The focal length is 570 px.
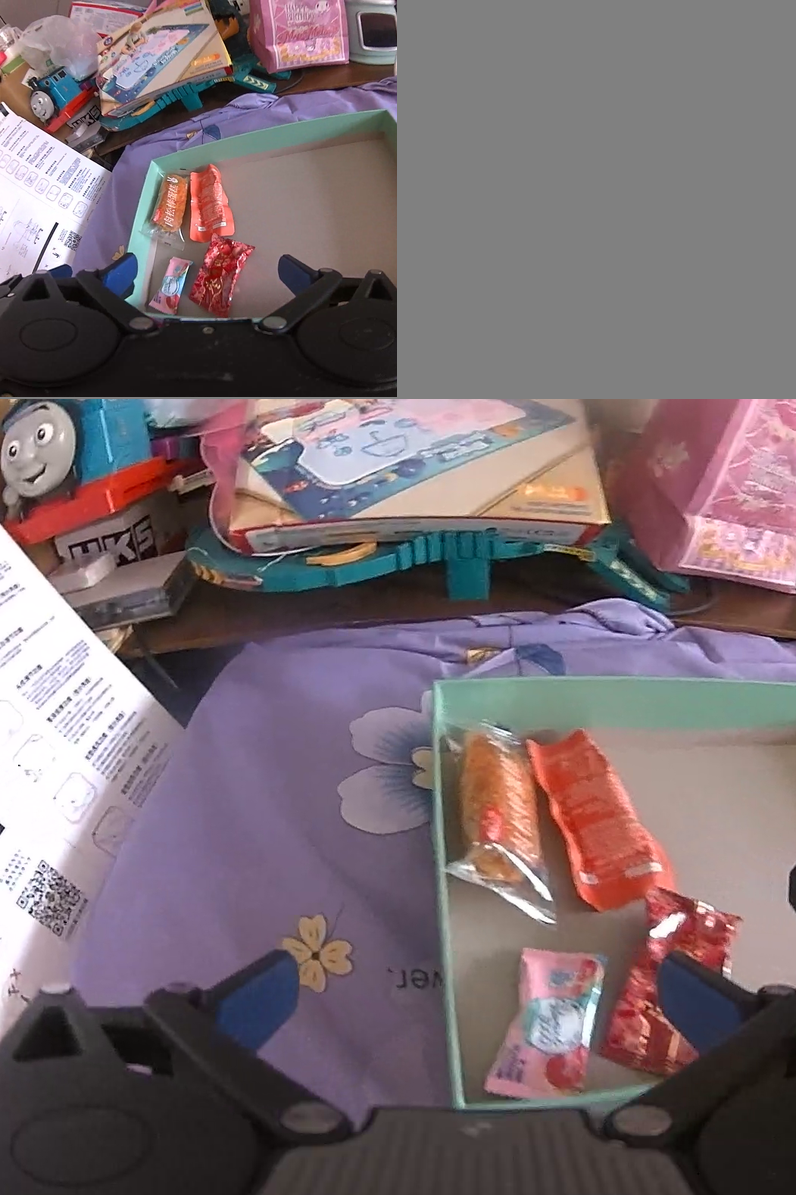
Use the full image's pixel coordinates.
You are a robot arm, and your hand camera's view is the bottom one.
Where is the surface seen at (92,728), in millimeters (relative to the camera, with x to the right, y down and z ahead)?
(-272, -61, 442)

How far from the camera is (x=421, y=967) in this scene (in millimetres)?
265

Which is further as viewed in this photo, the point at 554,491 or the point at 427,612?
the point at 427,612

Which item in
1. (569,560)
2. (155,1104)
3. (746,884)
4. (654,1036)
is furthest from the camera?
(569,560)

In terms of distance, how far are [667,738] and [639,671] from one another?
0.254 ft

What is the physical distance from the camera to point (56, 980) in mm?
327

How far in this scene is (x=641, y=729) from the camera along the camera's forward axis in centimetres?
34.6

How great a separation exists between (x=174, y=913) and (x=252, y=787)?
10.0cm

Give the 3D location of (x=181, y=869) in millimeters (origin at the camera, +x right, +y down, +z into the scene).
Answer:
(-131, 42, 318)

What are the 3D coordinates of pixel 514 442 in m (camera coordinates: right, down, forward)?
(0.090, -0.312, 0.414)

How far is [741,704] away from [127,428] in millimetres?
591

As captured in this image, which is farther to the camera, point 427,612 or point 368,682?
point 427,612

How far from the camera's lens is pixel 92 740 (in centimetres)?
43.9

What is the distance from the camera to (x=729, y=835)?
298 millimetres

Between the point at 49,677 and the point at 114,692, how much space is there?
71mm

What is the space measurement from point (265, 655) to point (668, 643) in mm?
342

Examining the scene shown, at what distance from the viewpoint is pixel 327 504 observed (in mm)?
412

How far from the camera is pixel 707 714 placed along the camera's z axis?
0.335 m

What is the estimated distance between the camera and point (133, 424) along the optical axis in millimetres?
421

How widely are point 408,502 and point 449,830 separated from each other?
0.939 feet

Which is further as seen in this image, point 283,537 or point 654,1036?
point 283,537

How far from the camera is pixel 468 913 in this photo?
279 mm

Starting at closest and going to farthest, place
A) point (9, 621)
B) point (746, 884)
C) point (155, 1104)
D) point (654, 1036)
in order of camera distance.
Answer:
1. point (155, 1104)
2. point (654, 1036)
3. point (746, 884)
4. point (9, 621)
